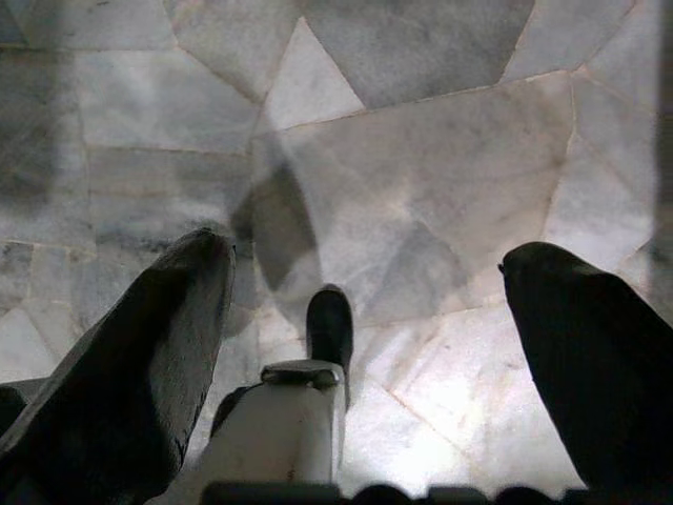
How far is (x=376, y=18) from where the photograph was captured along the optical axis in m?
0.618

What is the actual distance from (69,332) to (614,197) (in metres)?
0.853

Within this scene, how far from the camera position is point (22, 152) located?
67.7cm

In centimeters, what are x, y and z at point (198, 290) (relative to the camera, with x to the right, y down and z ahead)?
(-2.5, 0.8, 7.6)

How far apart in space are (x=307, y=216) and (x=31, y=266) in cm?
45.7

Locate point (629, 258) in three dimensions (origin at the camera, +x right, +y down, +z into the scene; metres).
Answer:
(0.421, 0.014, 0.606)

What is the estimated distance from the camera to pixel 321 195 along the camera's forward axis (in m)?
0.637

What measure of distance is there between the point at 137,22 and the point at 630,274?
32.49 inches

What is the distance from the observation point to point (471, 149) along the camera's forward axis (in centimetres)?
61.4

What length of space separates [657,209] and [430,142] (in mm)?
334

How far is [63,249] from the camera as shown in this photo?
0.675 m

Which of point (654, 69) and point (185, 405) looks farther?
point (654, 69)

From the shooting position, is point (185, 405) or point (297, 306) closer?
point (185, 405)

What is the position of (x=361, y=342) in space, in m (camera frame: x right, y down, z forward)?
(0.039, 0.142, 0.645)

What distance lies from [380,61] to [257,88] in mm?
187

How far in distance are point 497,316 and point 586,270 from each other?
0.585 metres

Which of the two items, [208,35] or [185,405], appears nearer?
[185,405]

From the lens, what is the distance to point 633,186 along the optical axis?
60.1 centimetres

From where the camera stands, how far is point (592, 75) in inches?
23.54

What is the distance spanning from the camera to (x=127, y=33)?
65.5 centimetres

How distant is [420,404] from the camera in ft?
2.100
